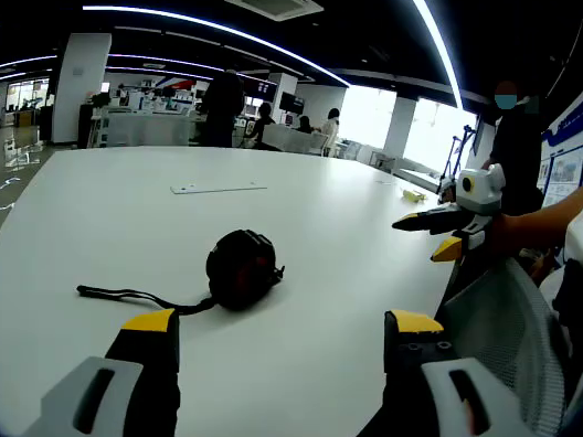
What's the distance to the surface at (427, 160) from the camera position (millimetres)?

about 4659mm

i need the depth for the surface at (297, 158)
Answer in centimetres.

about 140cm

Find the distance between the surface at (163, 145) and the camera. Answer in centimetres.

about 100cm

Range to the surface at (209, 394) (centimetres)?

about 15cm

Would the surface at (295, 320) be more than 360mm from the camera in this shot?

no

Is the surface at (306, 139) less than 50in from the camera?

no

